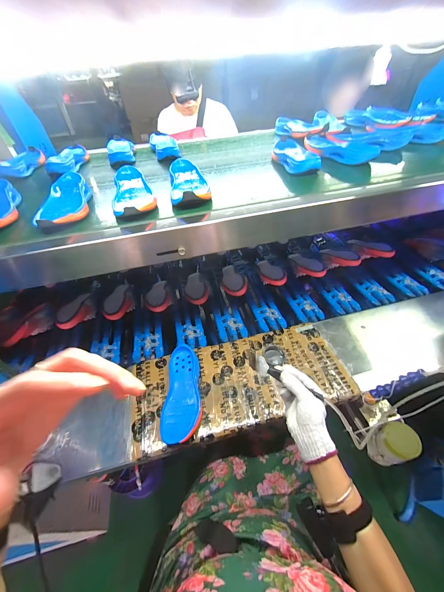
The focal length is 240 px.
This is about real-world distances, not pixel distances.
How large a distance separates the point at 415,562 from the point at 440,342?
0.876 meters

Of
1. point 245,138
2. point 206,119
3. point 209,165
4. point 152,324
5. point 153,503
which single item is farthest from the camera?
point 206,119

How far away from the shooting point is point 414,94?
1.371 m

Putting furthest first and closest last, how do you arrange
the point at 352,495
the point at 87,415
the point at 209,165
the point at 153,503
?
the point at 153,503 → the point at 209,165 → the point at 87,415 → the point at 352,495

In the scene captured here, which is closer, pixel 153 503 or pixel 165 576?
pixel 165 576

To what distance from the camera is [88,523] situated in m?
0.801

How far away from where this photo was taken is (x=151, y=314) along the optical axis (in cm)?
87.3

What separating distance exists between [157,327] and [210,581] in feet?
2.167

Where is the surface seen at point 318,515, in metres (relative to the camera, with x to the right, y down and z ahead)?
(0.159, 0.360, 0.387)

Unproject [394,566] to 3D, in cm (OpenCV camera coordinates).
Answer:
(23.7, 37.3, 32.5)

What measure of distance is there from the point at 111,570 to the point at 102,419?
2.447 ft

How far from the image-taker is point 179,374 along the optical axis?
62.9cm

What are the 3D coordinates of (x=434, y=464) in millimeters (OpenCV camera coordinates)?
(764, 605, 847)

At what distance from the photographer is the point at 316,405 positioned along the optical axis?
0.432m

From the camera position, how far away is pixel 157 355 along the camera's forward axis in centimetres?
73.1

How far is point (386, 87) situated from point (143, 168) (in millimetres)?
1735

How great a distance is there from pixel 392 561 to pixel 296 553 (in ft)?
0.423

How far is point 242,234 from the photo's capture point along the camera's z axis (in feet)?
3.425

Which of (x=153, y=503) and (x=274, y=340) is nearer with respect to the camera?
(x=274, y=340)

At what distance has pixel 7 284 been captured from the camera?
0.623 meters

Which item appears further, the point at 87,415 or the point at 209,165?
the point at 209,165

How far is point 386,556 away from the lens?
1.086 feet

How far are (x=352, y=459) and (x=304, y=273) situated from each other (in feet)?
2.969
